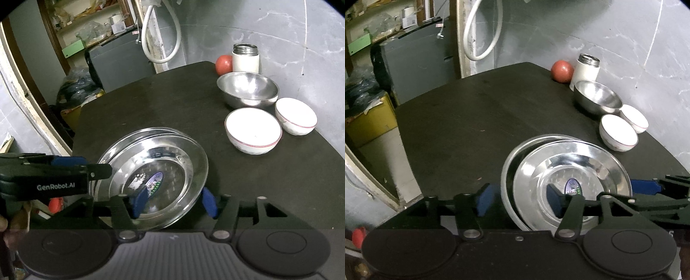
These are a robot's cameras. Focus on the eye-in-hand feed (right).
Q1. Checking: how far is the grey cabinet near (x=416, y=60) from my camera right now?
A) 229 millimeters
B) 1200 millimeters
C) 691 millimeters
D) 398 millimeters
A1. C)

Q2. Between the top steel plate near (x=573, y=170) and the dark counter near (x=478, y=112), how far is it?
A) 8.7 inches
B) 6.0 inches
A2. A)

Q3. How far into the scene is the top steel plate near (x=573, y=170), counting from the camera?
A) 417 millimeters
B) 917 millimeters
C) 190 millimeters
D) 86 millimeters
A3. C)

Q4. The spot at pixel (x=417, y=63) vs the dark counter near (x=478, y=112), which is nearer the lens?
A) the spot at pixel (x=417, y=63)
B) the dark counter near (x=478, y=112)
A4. B)

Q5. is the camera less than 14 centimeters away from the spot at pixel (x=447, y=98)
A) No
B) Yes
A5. A)

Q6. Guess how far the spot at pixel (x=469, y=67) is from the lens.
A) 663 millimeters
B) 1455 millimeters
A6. A)

